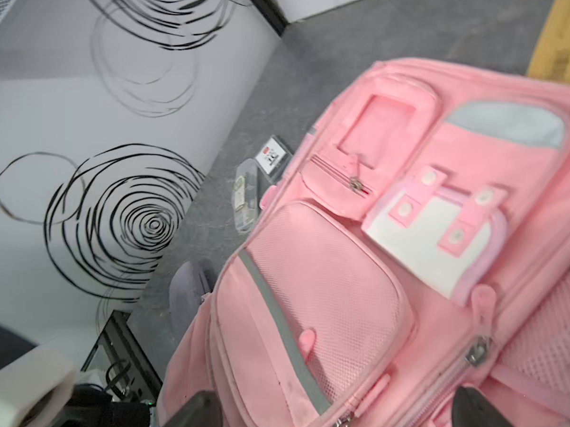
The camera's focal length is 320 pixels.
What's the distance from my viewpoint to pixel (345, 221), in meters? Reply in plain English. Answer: Roughly 0.315 m from the viewpoint.
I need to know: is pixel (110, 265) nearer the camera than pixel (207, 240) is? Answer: no
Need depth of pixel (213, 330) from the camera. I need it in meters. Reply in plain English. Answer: That's 0.319 m.
